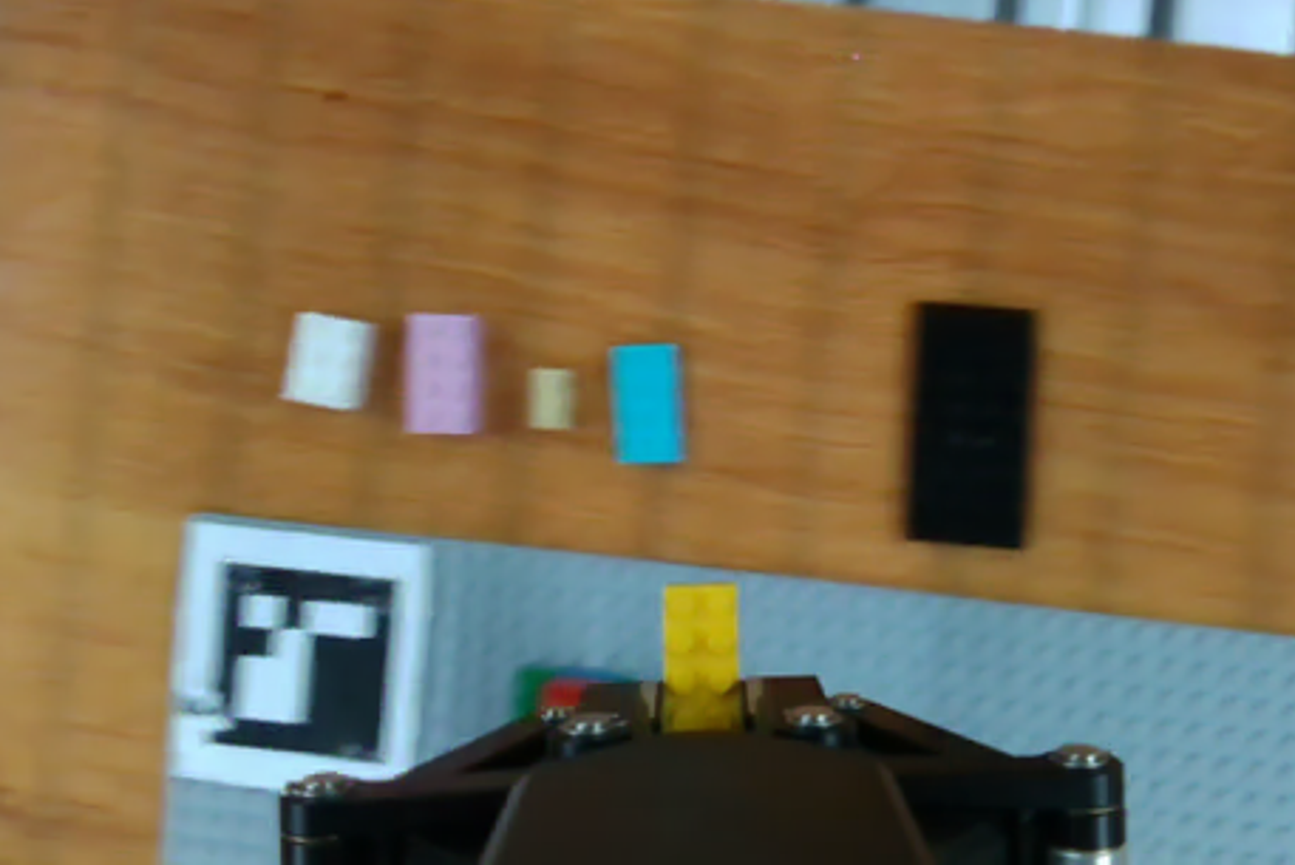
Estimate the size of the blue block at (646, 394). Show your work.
Real size: about 3.1 cm
Opposite edges: (643, 347), (651, 463)
Apparent size = sqrt((651 - 643)^2 + (463 - 347)^2) = 116 px
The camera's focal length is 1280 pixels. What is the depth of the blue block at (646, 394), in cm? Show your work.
Distance from the camera = focal length * real size / apparent size = 1280 * 3.1 / 116 = 34.2 cm
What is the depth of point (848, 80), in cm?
34.7
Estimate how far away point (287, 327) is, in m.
0.358
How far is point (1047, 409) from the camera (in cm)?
34.2
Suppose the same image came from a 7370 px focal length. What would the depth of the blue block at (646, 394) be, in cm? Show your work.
Distance from the camera = focal length * real size / apparent size = 7370 * 3.1 / 116 = 197.0 cm
